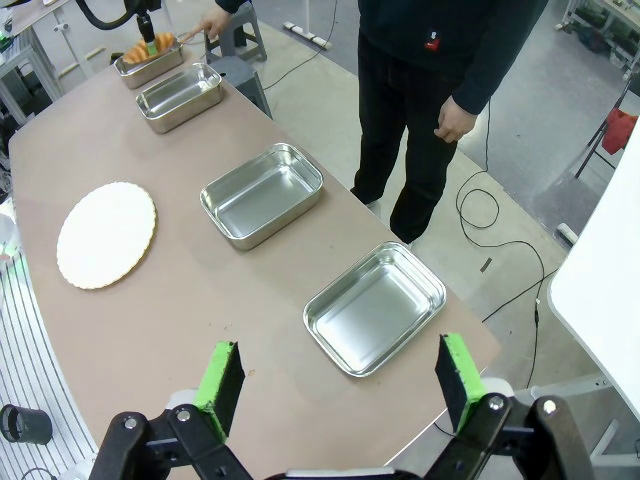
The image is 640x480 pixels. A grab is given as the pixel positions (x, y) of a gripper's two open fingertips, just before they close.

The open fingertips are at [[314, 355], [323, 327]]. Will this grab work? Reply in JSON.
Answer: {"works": false, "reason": "off_balance"}

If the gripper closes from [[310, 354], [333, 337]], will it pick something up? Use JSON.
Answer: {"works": true}

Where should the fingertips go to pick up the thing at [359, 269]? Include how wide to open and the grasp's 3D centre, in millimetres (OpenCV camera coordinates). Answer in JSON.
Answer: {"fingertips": [[395, 325], [424, 342]], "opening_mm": 49, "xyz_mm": [128, 124, 498]}

